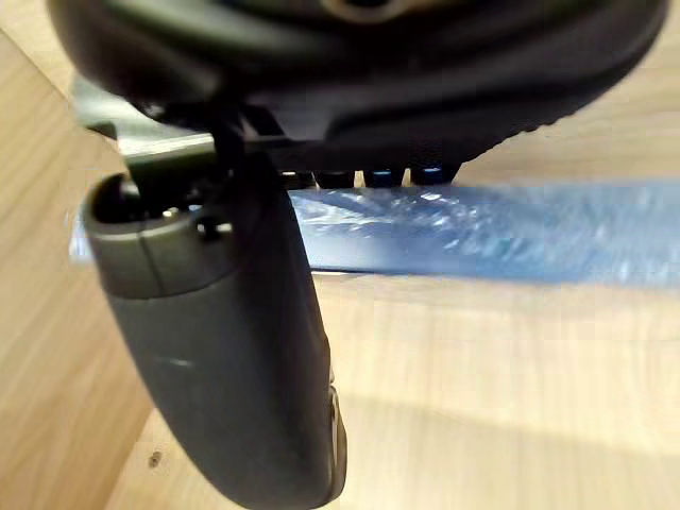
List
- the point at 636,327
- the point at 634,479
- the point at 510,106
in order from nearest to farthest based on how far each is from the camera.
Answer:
the point at 510,106 → the point at 634,479 → the point at 636,327

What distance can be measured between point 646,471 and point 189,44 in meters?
0.318

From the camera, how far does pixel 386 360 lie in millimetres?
283

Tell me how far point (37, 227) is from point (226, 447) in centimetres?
32.9

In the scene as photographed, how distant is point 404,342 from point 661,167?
225 millimetres

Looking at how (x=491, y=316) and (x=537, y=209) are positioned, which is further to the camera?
(x=491, y=316)

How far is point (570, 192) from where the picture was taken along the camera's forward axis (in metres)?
0.119

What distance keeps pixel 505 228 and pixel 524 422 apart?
0.193 m

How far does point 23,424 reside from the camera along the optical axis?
26.2cm

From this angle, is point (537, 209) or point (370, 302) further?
point (370, 302)

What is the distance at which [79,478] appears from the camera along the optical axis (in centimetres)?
29.6

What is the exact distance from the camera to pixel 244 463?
7.4 cm

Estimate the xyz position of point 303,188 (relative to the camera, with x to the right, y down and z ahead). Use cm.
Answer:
(-1.5, -2.5, 11.4)

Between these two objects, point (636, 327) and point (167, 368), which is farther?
point (636, 327)

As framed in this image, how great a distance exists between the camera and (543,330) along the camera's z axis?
10.43 inches

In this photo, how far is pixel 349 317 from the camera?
313mm

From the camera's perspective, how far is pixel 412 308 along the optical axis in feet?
0.992

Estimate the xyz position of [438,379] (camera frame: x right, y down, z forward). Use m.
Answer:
(0.076, 0.100, 0.265)

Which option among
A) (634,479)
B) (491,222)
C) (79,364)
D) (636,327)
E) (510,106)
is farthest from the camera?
(79,364)

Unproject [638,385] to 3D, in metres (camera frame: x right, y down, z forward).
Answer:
(0.212, 0.092, 0.230)

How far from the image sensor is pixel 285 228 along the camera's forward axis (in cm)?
6.7

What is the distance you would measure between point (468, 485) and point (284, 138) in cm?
26.6

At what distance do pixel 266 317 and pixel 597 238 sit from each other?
0.122 meters
